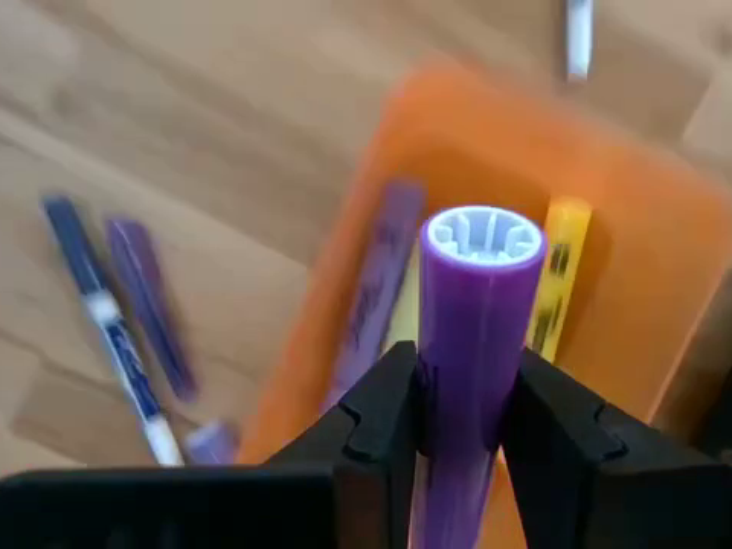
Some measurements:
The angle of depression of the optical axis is 84°.
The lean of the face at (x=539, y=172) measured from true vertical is 90°.
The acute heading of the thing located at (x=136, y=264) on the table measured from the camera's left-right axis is 75°.
